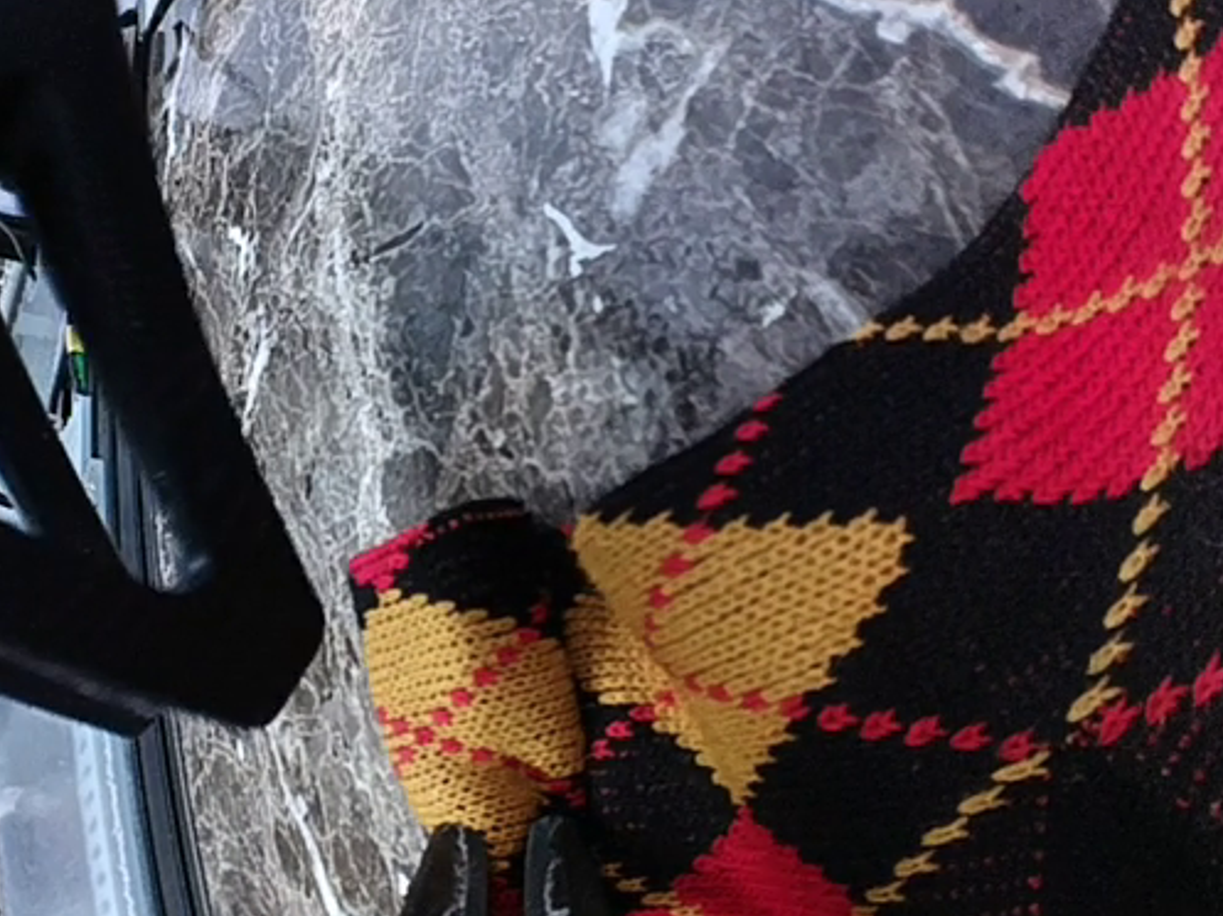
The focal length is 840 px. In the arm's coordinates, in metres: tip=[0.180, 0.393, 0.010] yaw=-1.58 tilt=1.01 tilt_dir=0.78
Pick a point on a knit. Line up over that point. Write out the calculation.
Knit: pixel (911, 703)
Where the gripper would land: (566, 844)
Gap right in the image ≈ 0.051 m
Gap up in the image ≈ 0.022 m
Image right, in the arm's axes = (cos(yaw), sin(yaw)) = (cos(-1.58), sin(-1.58)) = (-0.009, -1.000)
Image up, in the arm's axes = (-sin(yaw), cos(yaw)) = (1.000, -0.009)
Move = gap right × image right + gap up × image up = 0.051 × (-0.009, -1.000) + 0.022 × (1.000, -0.009) = (0.022, -0.051) m
Target = tip + move = (0.180, 0.393) + (0.022, -0.051) = (0.202, 0.342) m
Length of the move = √(0.022² + (-0.051)²) = 0.056 m
Lined up before moving (within 0.02 m)? 0.056 ≥ 0.02, so no
